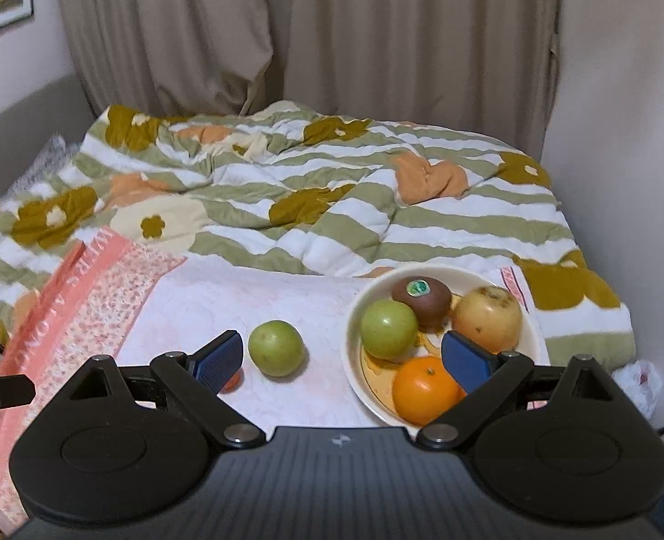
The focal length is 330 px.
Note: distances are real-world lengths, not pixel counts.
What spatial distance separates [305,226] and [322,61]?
874 mm

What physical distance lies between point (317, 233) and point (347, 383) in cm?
40.9

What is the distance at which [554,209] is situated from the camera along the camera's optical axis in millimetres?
760

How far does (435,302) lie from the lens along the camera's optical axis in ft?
1.06

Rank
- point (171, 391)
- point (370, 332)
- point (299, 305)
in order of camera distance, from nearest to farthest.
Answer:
point (171, 391) → point (370, 332) → point (299, 305)

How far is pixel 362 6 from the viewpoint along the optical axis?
0.98 metres

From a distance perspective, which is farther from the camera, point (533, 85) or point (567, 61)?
point (533, 85)

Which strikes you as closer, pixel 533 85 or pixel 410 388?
pixel 410 388

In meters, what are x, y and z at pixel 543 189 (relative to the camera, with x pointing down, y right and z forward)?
(-0.230, 0.620, 0.839)

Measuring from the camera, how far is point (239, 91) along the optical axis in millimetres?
1227

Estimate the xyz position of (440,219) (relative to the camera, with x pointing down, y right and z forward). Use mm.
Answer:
(-121, 264, 790)

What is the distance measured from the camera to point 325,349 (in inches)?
13.39

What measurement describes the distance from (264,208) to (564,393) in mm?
791

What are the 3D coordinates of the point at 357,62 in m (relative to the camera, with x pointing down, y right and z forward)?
(-0.822, 0.100, 1.170)

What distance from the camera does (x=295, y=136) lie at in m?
1.07

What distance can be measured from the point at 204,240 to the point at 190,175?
0.992 feet

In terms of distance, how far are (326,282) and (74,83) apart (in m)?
1.71

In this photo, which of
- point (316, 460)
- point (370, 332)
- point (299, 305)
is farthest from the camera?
point (299, 305)

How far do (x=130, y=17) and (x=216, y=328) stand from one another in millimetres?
1501

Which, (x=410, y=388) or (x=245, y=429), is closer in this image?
(x=245, y=429)

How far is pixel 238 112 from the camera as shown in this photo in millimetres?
1316

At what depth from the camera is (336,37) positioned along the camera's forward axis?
1.10 meters

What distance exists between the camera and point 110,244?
1.541 feet
